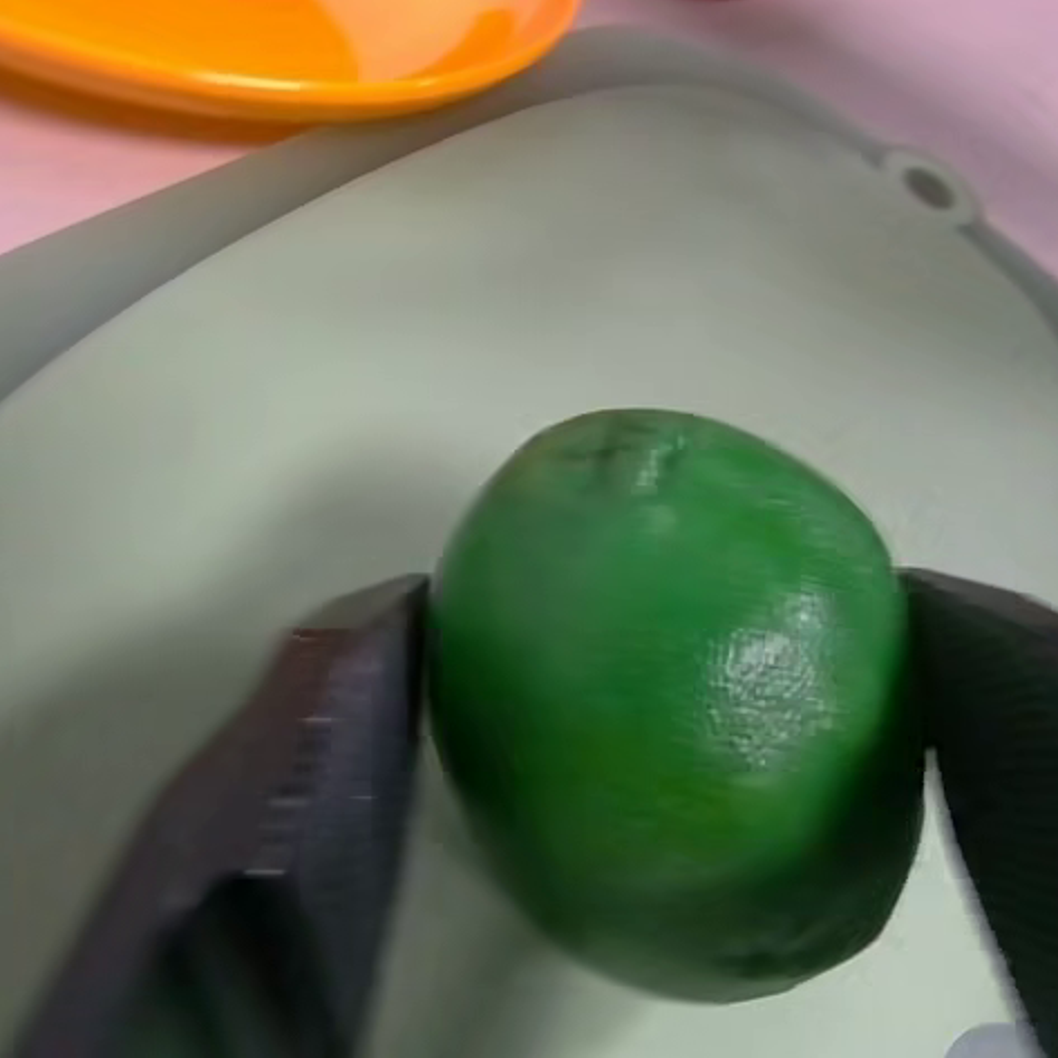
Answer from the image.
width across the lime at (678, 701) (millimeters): 50
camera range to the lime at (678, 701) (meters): 0.077
